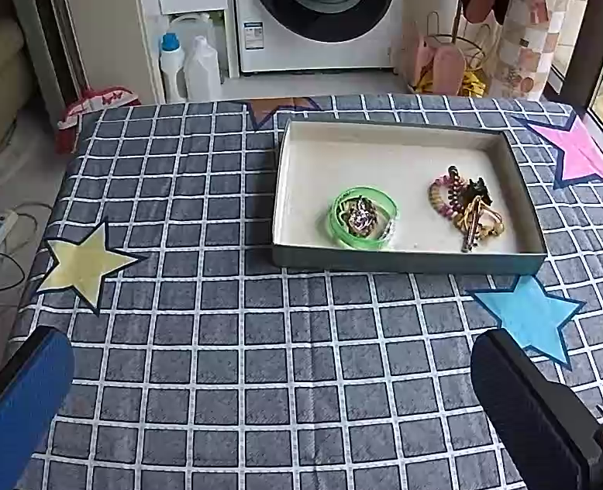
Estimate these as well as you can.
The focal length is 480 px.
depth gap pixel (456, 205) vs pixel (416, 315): 73 millimetres.
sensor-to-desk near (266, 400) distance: 397 millimetres.
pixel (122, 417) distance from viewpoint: 378 millimetres.
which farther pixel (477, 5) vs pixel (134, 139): Pixel (477, 5).
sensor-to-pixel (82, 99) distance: 1239 millimetres.
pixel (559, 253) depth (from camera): 496 millimetres.
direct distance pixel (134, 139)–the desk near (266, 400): 405 millimetres.
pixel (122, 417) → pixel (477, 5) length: 1403 millimetres.
